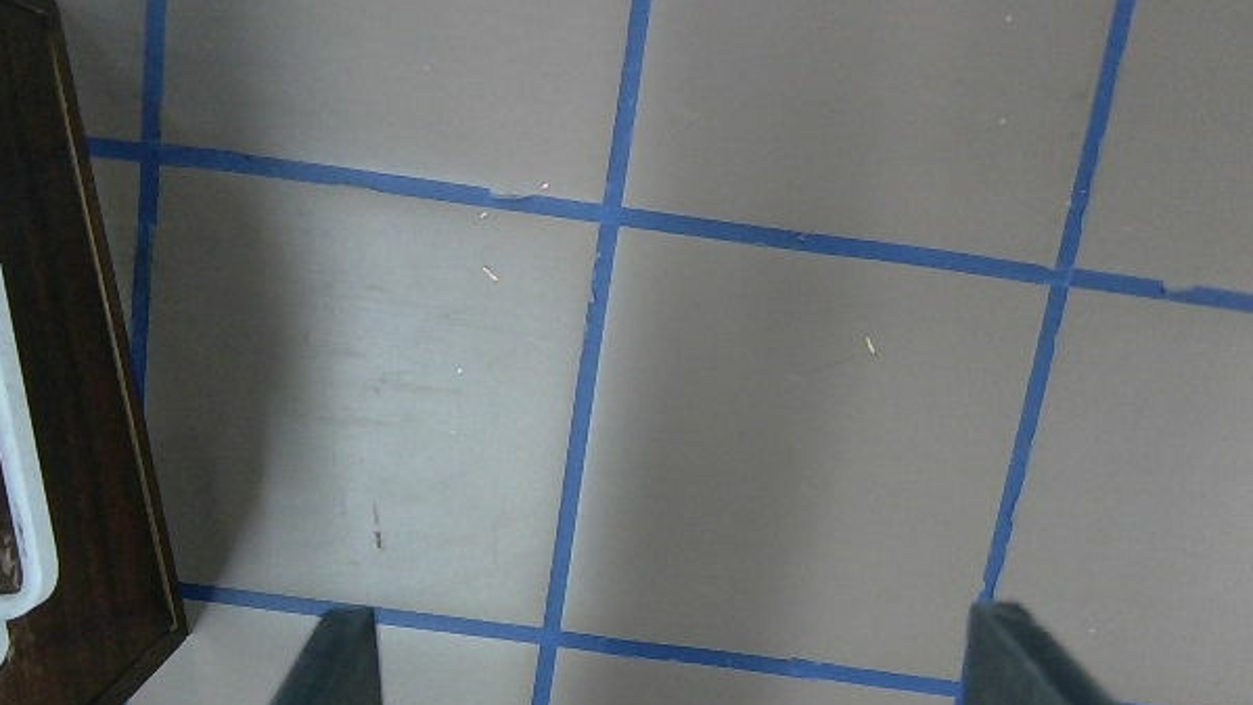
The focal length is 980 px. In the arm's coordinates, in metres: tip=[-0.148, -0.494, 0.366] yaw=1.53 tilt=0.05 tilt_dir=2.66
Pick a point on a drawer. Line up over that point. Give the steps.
Drawer: at (99, 421)
Where the gripper would land: (624, 356)
Error right in the picture ≈ -0.256 m
Error up in the picture ≈ -0.021 m
Picture right, in the arm's axes = (cos(yaw), sin(yaw)) = (cos(1.53), sin(1.53)) = (0.041, 0.999)
Picture up, in the arm's axes = (-sin(yaw), cos(yaw)) = (-0.999, 0.041)
Move = error right · picture right + error up · picture up = -0.256 · (0.041, 0.999) + (-0.021) · (-0.999, 0.041) = (0.010, -0.257) m
Target = tip + move = (-0.148, -0.494) + (0.010, -0.257) = (-0.138, -0.751) m
Length of the move = √(0.010² + (-0.257)²) = 0.257 m
Lined up before the move (within 0.02 m)? 0.257 ≥ 0.02, so no
